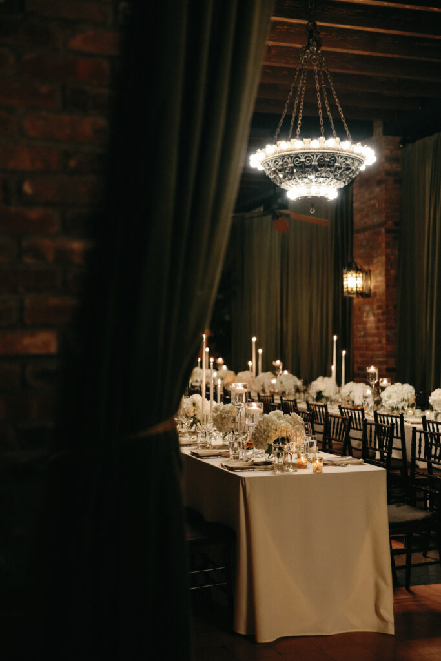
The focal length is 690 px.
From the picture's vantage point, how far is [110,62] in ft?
5.12

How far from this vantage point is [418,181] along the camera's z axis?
830 cm

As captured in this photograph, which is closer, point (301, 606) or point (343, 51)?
point (301, 606)

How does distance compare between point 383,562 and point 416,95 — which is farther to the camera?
point 416,95

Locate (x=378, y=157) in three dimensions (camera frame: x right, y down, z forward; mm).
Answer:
(1988, -2180, 8680)

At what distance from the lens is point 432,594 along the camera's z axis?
3895 millimetres

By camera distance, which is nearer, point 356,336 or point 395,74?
point 395,74

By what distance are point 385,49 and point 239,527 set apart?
4910 millimetres

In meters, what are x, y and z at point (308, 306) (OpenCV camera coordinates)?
(1.42, -0.39, 11.09)

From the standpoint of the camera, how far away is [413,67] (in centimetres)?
688

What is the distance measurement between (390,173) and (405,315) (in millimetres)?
1791

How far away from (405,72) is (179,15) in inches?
236

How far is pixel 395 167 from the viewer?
866 centimetres

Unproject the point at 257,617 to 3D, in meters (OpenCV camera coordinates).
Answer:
(0.17, 1.32, 3.17)

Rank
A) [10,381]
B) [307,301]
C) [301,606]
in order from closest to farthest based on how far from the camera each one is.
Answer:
[10,381] < [301,606] < [307,301]

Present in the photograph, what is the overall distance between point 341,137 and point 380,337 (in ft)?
8.77

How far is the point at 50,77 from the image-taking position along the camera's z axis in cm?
153

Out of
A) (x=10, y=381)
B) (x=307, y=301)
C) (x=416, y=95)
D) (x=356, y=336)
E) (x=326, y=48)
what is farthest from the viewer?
(x=307, y=301)

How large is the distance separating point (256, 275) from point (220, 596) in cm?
988

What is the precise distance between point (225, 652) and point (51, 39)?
104 inches

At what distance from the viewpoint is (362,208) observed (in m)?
9.16

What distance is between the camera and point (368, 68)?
6.80 m

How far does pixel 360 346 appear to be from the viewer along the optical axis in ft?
30.0
